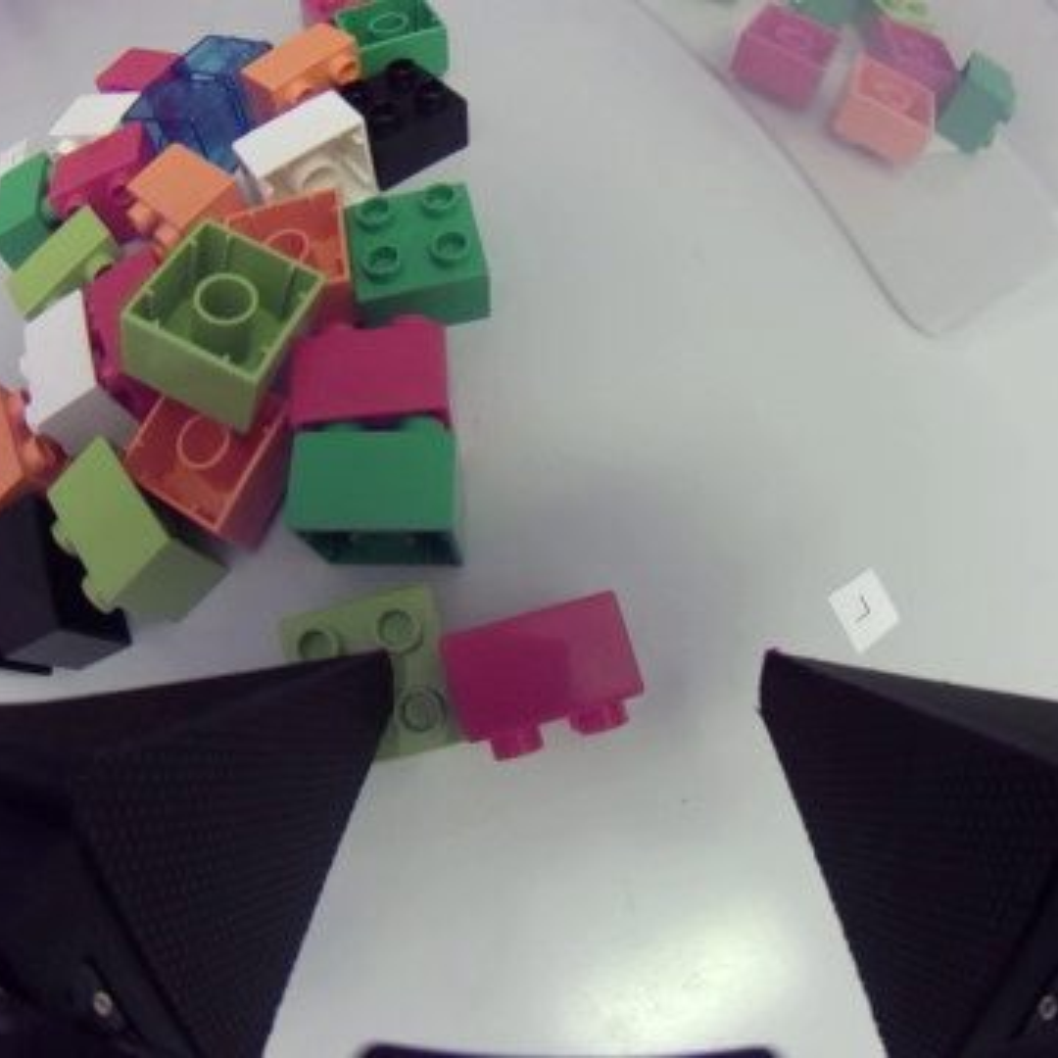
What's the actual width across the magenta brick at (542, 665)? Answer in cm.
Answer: 1.8 centimeters
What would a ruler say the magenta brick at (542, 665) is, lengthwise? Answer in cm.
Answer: 3.2 centimeters
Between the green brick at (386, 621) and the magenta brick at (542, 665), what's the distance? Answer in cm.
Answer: 3.4 centimeters
